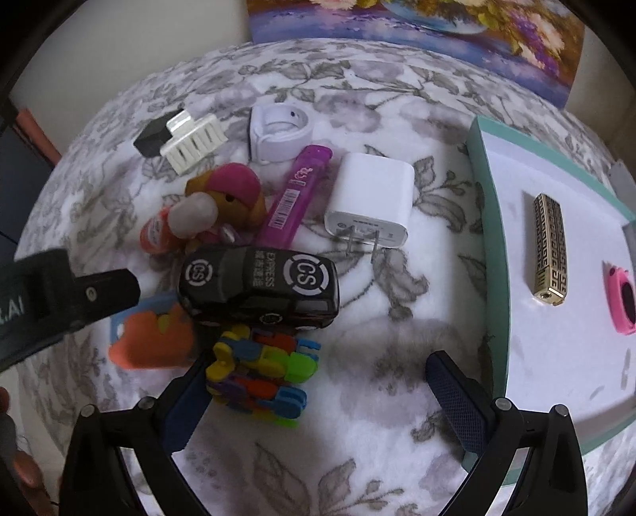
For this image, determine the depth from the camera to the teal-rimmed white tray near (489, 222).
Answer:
Approximately 11.1cm.
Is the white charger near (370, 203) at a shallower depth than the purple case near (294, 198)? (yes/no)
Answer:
Yes.
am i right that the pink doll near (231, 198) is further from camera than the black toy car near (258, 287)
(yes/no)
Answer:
Yes.
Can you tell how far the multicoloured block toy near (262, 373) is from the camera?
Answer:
Approximately 9.0cm.
